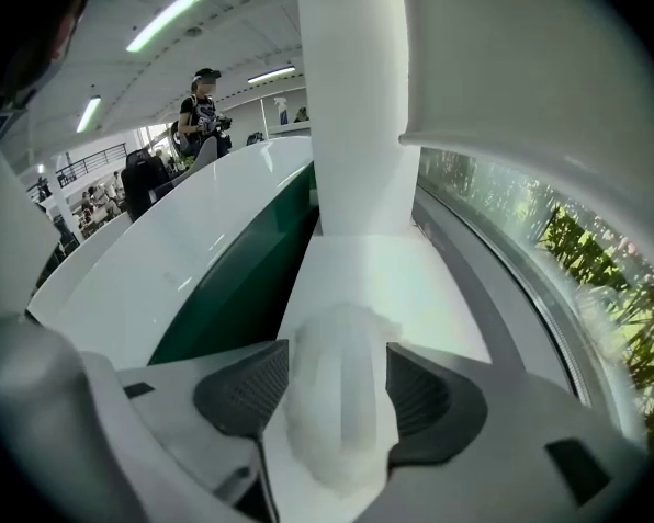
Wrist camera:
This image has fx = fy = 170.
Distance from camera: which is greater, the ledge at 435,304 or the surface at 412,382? The ledge at 435,304.
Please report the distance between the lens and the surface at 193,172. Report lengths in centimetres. 63.1 centimetres.
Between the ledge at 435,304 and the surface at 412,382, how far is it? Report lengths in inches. 7.0 inches.
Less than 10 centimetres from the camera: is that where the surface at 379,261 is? No.
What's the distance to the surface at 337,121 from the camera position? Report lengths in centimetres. 21.8 centimetres.
